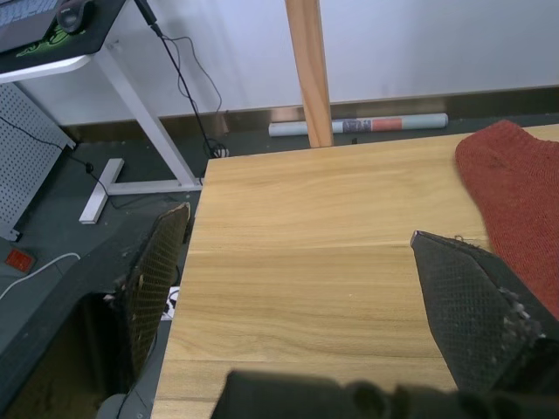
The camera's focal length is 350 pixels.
Input: Report the depth value at the spot at pixel (x=516, y=173). Give it in m.
Output: 0.250 m, roughly.
Input: From the camera's point of view, which is nearer: the red socks at (x=514, y=200) or the spot at pixel (x=25, y=133)?
Output: It's the red socks at (x=514, y=200).
Input: How far is the red socks at (x=514, y=200) located from the spot at pixel (x=198, y=374) (m)?
Output: Roughly 0.259 m in a straight line.
